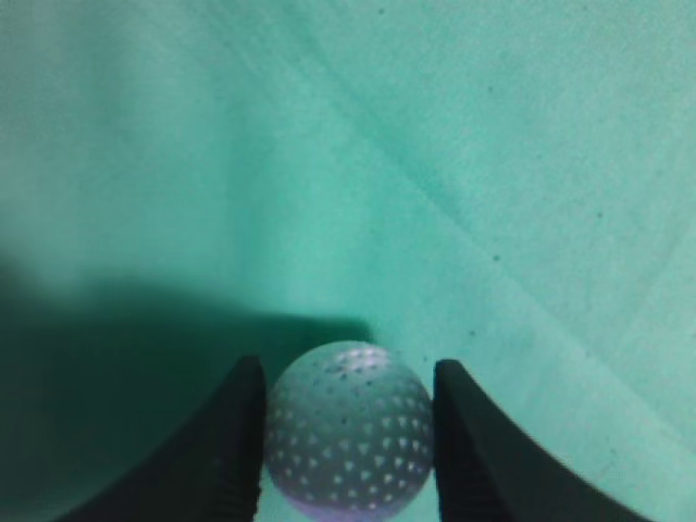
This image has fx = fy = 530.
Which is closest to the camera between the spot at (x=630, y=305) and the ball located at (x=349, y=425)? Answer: the ball located at (x=349, y=425)
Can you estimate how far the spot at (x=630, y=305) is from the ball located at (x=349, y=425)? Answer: approximately 86 mm
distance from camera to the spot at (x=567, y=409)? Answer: approximately 150 mm
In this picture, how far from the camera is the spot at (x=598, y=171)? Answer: approximately 136 mm
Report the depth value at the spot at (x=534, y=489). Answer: approximately 71 mm
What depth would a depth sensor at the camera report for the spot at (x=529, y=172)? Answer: approximately 135 mm
